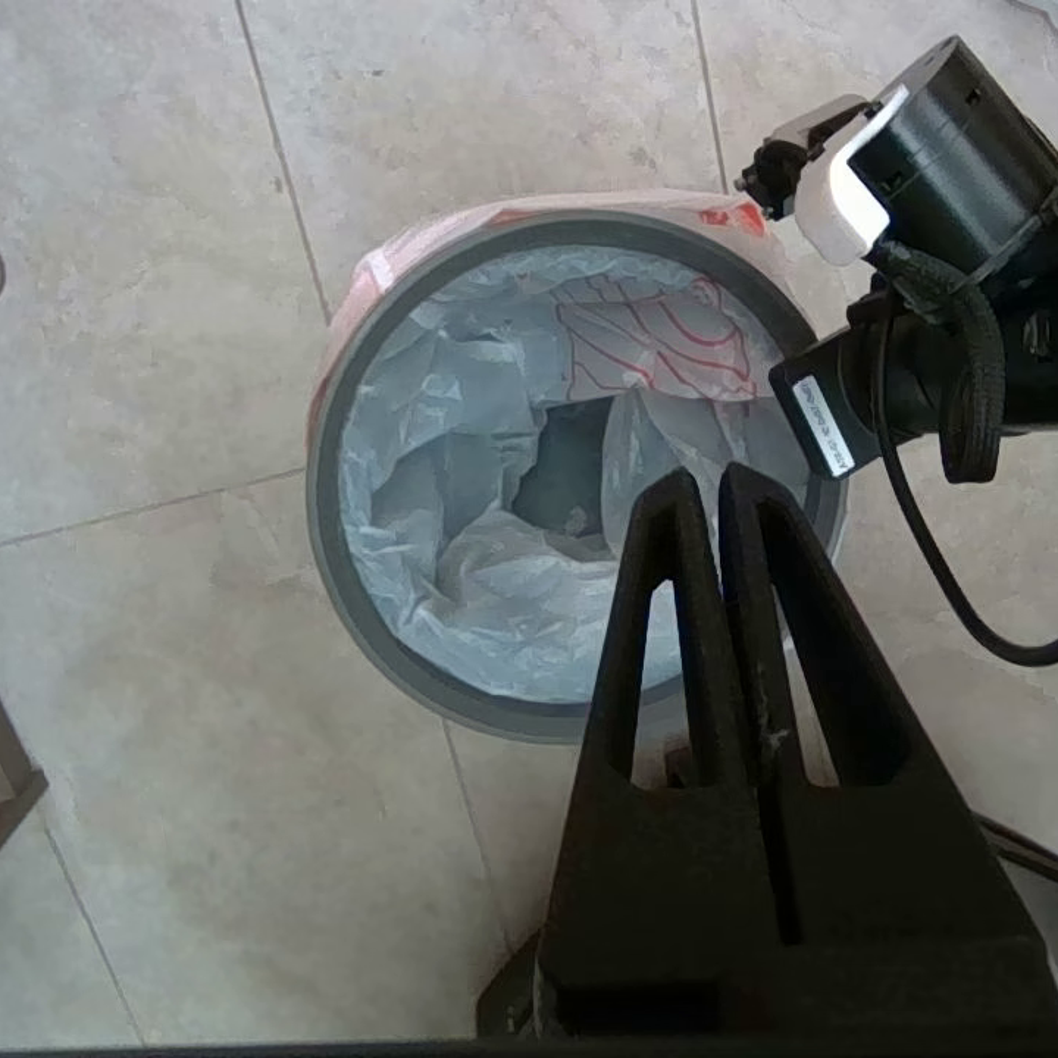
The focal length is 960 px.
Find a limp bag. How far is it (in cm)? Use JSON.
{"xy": [569, 376], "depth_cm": 54.8}
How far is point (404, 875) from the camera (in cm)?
78.7
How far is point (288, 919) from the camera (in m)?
0.776
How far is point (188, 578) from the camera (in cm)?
70.1
